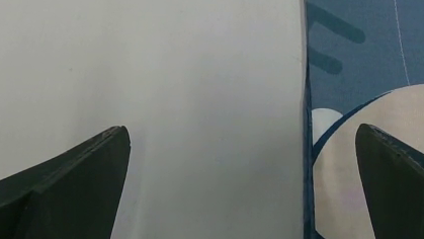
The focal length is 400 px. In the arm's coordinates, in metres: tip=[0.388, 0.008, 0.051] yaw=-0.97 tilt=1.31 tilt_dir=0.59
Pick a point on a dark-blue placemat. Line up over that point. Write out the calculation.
Dark-blue placemat: at (383, 24)
Going straight down, the gripper lands at: (240, 159)
Error right in the image ≈ 0.075 m
Error up in the image ≈ 0.070 m
Image right, in the arm's axes = (cos(yaw), sin(yaw)) = (cos(-0.97), sin(-0.97)) = (0.565, -0.825)
Image up, in the arm's axes = (-sin(yaw), cos(yaw)) = (0.825, 0.565)
Move = error right × image right + error up × image up = 0.075 × (0.565, -0.825) + 0.070 × (0.825, 0.565) = (0.100, -0.022) m
Goal = tip + move = (0.388, 0.008) + (0.100, -0.022) = (0.488, -0.014) m
Distance to move = √(0.100² + (-0.022)²) = 0.102 m
Lined up before the move (within 0.02 m)? 0.102 ≥ 0.02, so no
